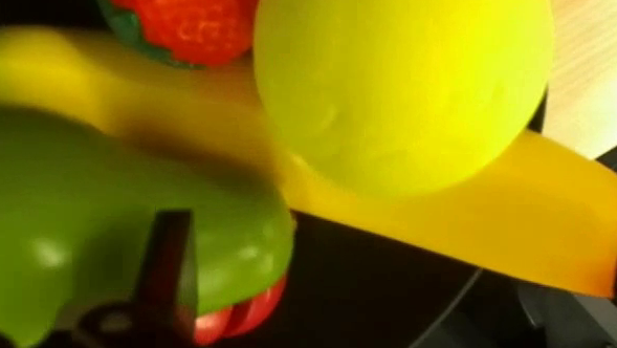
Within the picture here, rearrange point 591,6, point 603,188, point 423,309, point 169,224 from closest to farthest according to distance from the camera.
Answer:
point 169,224 < point 603,188 < point 423,309 < point 591,6

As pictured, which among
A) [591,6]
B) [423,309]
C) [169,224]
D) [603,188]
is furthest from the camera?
[591,6]

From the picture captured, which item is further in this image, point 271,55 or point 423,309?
point 423,309

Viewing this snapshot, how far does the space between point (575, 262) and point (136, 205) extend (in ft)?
0.32

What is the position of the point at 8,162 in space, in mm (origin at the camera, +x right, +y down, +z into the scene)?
(-60, -2, 154)

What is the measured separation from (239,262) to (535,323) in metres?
1.26

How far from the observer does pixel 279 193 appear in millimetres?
191

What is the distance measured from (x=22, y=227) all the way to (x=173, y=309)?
48 millimetres

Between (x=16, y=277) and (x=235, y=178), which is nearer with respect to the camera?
(x=16, y=277)

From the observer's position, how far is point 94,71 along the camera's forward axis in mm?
180

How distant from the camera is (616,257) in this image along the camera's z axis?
16.7 centimetres

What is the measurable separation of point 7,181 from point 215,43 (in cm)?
5.3

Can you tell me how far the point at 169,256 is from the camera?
0.438ft

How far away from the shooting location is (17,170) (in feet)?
0.50

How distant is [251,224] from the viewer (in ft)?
0.58

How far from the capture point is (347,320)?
24.3 cm

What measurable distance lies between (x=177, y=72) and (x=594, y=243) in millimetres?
103

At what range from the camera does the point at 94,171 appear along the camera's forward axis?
161 millimetres

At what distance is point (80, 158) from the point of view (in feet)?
0.53

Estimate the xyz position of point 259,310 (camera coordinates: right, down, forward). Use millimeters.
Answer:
(-14, 38, 211)

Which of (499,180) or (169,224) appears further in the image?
(499,180)

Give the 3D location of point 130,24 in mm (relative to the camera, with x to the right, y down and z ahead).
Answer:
(-39, -32, 168)

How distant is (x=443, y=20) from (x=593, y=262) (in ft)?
0.22
